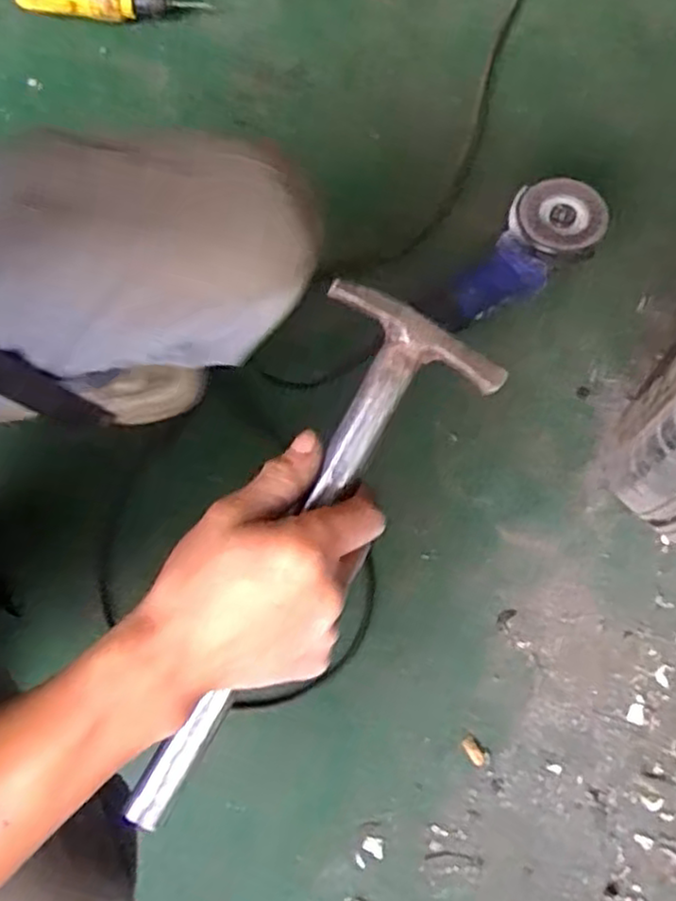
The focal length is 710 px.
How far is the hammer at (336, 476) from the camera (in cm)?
37.0
